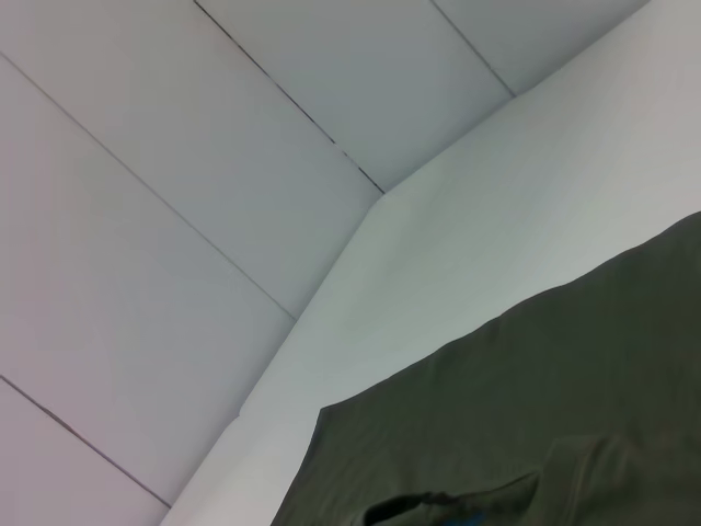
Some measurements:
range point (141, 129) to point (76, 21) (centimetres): 20.3
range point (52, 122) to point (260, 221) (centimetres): 37.8
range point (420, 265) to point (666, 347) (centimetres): 50.6
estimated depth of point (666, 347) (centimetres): 39.1
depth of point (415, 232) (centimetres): 102.0
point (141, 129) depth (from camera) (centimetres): 113.6
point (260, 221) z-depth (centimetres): 123.3
